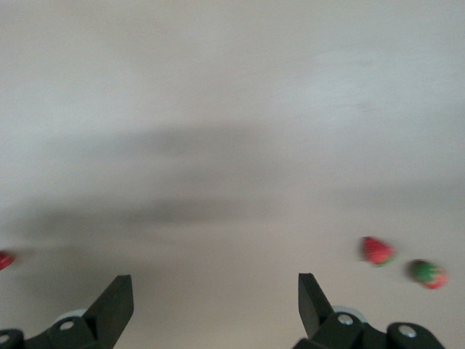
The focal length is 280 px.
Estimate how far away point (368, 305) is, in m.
0.39
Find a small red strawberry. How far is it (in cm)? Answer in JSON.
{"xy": [378, 252], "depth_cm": 34.4}
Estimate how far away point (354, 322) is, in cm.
10.1
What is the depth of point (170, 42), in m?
0.34
